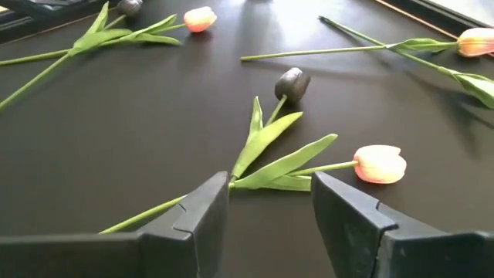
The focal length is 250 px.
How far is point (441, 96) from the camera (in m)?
0.300
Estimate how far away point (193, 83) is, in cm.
33.7
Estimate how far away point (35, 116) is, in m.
0.318
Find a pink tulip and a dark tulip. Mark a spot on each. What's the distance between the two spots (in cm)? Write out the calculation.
Pink tulip: pixel (378, 164), depth ≈ 22.5 cm
Dark tulip: pixel (292, 83), depth ≈ 28.1 cm
Offset in the image plane ≈ 10.8 cm
Depth offset = 28.1 - 22.5 = 5.6 cm
Distance = sqrt(offset in the image plane^2 + depth offset^2) = sqrt(10.8^2 + 5.6^2) = 12.2 cm
